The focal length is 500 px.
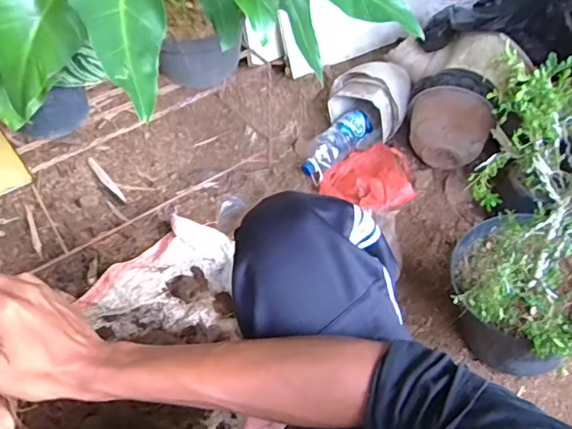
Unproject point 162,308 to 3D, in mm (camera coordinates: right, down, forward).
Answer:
(-237, 184, 999)

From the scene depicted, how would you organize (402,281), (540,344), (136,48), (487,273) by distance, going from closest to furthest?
(136,48) < (540,344) < (487,273) < (402,281)

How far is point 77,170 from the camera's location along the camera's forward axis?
1304mm

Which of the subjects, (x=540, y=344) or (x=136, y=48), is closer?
(x=136, y=48)

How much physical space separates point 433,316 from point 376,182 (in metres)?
0.354

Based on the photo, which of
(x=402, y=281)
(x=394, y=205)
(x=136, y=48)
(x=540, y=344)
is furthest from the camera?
(x=394, y=205)

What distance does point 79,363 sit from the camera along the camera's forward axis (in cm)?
40.0

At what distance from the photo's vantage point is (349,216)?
47.8 cm

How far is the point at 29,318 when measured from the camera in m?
0.393

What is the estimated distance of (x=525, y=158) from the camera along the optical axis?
2.208ft

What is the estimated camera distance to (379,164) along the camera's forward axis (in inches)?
48.35

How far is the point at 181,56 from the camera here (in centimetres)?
88.5

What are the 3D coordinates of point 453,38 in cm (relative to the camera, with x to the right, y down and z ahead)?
(44.8, -46.7, 131.3)

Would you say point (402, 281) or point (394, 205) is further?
point (394, 205)

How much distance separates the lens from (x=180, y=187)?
1267 millimetres

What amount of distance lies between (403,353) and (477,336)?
1.934 ft

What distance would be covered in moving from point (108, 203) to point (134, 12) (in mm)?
671

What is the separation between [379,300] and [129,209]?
0.875 meters

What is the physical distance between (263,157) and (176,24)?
1.556ft

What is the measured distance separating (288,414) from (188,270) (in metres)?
0.712

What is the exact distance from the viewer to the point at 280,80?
151.7cm

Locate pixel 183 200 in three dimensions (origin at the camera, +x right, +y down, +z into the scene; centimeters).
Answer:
(-23.7, -3.3, 121.6)

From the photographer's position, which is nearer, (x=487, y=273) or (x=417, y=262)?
(x=487, y=273)
